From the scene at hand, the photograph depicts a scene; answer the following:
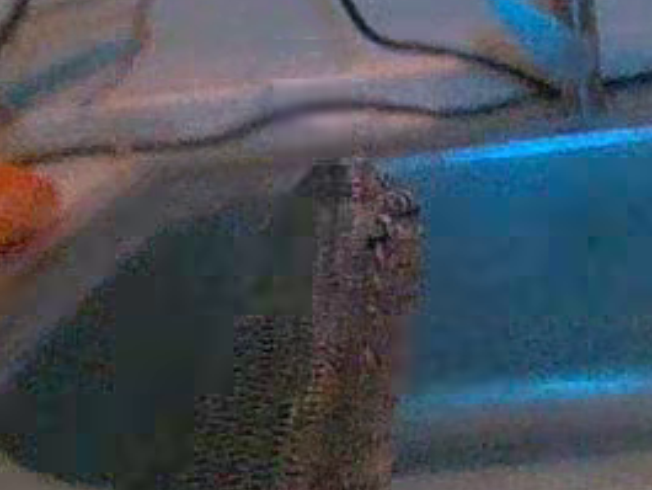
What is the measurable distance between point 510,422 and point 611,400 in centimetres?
6.1

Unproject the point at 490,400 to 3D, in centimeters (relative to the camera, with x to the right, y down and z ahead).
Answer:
(9.5, 9.0, 57.1)

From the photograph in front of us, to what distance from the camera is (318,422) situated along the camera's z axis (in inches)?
2.69

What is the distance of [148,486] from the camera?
6.8 centimetres

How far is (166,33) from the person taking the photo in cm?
63.1

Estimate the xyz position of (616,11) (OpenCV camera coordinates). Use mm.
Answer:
(183, -148, 603)

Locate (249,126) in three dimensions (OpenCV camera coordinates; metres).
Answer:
(-0.047, -0.075, 0.644)

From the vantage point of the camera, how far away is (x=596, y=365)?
563 millimetres

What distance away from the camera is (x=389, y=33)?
61.2 centimetres

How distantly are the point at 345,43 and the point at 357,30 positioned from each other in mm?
12

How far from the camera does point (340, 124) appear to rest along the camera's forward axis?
63.0 cm

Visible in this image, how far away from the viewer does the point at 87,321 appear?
0.43 m

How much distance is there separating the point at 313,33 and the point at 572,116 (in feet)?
0.56

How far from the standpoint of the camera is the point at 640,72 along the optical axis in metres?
0.61

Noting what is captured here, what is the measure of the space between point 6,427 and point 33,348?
4.5 cm

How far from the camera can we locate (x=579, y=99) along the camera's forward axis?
1.908ft

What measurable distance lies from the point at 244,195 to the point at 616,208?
0.667 ft
